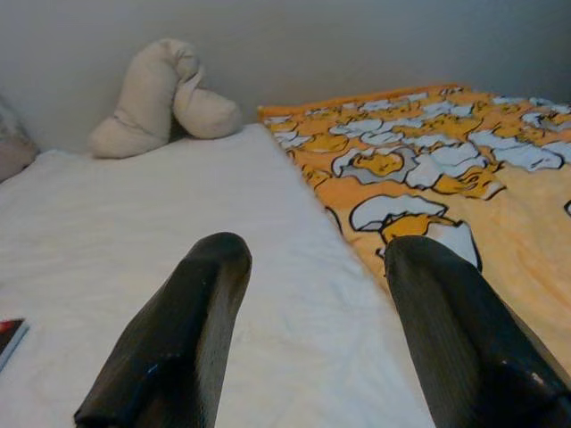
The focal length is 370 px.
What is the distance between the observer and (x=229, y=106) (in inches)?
43.48

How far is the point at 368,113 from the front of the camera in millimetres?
1113

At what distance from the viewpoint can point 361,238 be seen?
500 mm

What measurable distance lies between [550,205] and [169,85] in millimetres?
973

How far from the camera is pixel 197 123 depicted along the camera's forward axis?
1081mm

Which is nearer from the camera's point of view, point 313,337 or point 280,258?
point 313,337

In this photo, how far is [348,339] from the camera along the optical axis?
0.354 m

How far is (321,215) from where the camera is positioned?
23.01 inches

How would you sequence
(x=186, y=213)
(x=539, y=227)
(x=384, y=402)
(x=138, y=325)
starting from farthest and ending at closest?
1. (x=186, y=213)
2. (x=539, y=227)
3. (x=384, y=402)
4. (x=138, y=325)

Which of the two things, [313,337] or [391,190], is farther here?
[391,190]

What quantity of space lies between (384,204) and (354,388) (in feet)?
1.061

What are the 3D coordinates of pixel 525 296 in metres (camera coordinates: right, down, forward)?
(0.231, 0.079, 0.350)

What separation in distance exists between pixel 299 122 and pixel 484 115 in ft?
1.672

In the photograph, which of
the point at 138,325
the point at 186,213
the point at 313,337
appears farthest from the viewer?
the point at 186,213

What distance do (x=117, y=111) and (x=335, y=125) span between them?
64.3 centimetres

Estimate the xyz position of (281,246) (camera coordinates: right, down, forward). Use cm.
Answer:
(-1.0, 4.5, 51.9)

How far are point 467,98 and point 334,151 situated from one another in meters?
0.570

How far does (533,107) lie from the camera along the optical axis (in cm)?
92.8

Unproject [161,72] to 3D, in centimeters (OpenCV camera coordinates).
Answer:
(-36.2, -40.8, 103.1)

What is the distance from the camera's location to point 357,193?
0.621 metres

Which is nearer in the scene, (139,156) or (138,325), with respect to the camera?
(138,325)

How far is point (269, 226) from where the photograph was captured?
1.898 feet

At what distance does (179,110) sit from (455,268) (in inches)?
44.03
